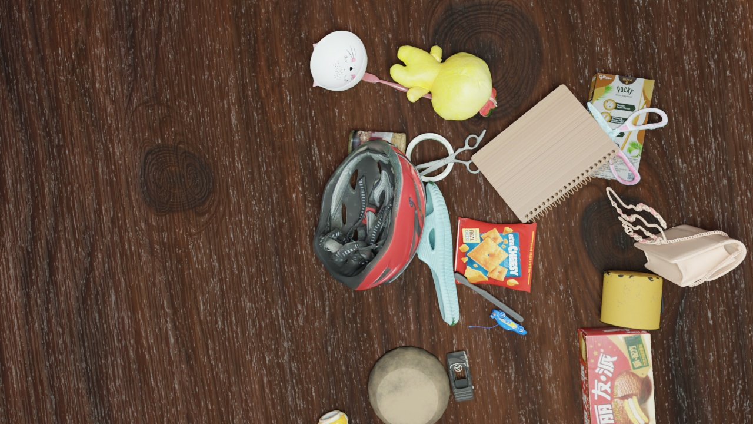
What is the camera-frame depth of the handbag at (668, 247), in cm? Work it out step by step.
Edges: (607, 196), (746, 251)
Real size across the view: about 25.3 cm
Size in pixels = sqrt((746 - 607)^2 + (251 - 196)^2) = 149 px
Focal length: about 540 px
Depth = focal length * real size / size in pixels = 540 * 25.3 / 149 = 91.7 cm
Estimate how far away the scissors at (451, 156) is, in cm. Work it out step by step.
Edges: (415, 138), (485, 133)
Real size across the view: about 13.3 cm
Size in pixels = sqrt((485 - 415)^2 + (138 - 133)^2) = 70 px
Depth = focal length * real size / size in pixels = 540 * 13.3 / 70 = 102.6 cm
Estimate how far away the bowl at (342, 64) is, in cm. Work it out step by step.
Edges: (338, 30), (338, 91)
Real size across the view: about 11.7 cm
Size in pixels = 91 - 30 = 61 px
Depth = focal length * real size / size in pixels = 540 * 11.7 / 61 = 103.6 cm
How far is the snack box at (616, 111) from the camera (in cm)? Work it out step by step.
Edges: (621, 75), (629, 179)
Real size across the view: about 19.3 cm
Size in pixels = sqrt((629 - 621)^2 + (179 - 75)^2) = 104 px
Depth = focal length * real size / size in pixels = 540 * 19.3 / 104 = 100.2 cm
